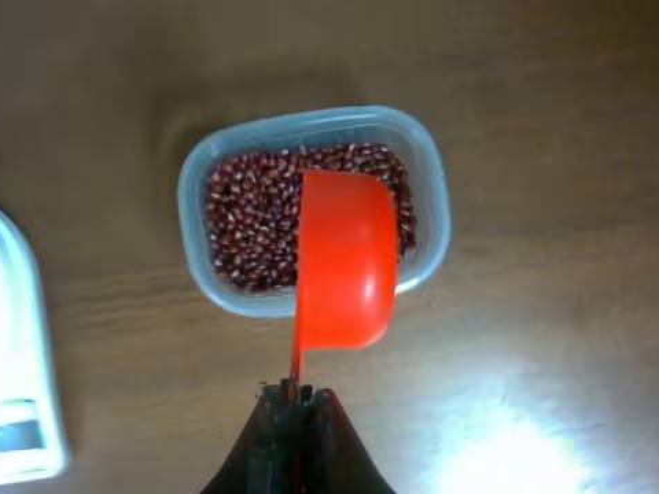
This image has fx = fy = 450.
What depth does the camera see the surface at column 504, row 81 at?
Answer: 35.7 centimeters
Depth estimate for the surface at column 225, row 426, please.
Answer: 33.9 centimeters
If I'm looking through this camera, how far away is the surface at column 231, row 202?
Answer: 28.3 centimeters
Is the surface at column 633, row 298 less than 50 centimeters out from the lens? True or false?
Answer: true
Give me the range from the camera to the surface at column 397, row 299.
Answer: 34.9 centimeters
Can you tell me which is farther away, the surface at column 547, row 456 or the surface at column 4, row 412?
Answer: the surface at column 547, row 456
